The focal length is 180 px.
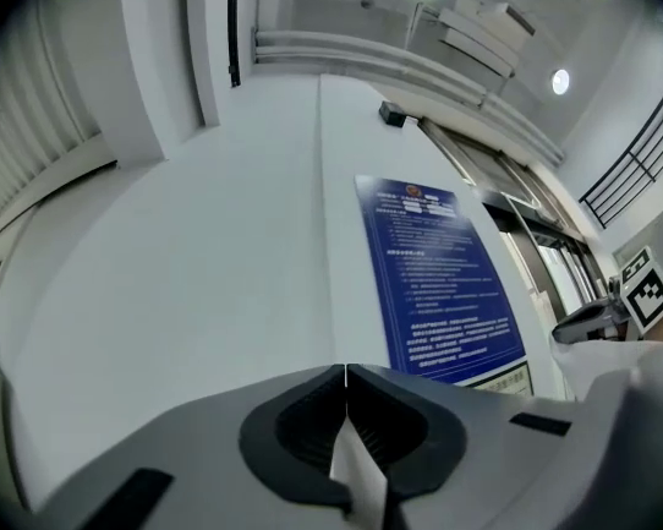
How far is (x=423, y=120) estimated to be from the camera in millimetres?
2021

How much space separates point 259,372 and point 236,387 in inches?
1.42

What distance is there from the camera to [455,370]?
0.694ft

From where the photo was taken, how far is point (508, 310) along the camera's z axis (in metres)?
0.27

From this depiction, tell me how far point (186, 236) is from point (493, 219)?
163.1 cm

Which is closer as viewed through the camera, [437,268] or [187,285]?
[187,285]

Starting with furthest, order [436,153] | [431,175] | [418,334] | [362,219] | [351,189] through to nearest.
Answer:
[436,153] > [431,175] > [351,189] > [362,219] > [418,334]

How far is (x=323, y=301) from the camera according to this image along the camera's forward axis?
25.8 centimetres

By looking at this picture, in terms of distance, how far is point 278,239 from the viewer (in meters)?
0.31

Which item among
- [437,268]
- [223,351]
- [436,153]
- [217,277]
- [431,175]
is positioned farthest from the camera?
[436,153]

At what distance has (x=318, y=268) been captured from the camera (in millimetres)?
286

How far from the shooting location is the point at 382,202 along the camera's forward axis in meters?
0.38

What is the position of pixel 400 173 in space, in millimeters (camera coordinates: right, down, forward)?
(187, -255, 462)

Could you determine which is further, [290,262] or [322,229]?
[322,229]

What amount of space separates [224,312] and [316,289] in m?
0.14

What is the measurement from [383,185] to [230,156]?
43.0 cm

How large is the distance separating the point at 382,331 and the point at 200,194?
0.47m

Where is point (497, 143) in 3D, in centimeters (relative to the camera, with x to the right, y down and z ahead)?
(291.6, -224.8, 226.3)

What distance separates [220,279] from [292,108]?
0.89 meters

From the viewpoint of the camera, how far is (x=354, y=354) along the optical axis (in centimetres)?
22.0

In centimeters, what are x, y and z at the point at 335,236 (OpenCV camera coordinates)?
(0.7, -4.9, 31.8)

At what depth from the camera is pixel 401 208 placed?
0.38 metres

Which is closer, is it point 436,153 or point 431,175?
point 431,175
